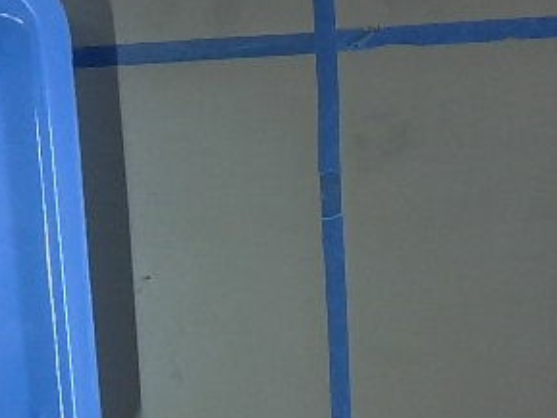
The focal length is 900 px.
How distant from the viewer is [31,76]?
0.426 m

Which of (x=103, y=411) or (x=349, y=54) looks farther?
(x=103, y=411)

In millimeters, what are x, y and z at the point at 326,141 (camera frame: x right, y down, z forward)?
(23, -33, 434)

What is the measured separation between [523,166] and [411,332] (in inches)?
3.88

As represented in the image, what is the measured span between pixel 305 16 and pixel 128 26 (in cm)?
8.4

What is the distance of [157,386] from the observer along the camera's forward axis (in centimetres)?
45.5

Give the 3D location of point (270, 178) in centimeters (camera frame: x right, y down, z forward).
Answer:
(-0.4, -1.5, 43.7)

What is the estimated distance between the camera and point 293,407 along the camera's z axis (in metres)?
0.457

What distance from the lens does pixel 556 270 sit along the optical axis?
44.5cm

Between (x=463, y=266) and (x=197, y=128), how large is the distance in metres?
0.148

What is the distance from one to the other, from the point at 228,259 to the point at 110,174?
2.79 inches

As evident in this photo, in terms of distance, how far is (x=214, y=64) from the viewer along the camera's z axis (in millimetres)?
427

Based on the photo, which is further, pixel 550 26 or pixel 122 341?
pixel 122 341

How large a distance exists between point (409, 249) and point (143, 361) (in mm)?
145

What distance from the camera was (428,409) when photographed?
0.458 m

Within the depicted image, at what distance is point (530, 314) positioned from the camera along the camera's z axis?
0.449 meters

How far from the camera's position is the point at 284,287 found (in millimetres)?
446

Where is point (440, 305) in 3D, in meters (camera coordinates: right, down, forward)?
(0.081, 0.048, 0.448)

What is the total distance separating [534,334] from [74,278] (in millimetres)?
228

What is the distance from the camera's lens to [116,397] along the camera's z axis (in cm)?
45.6
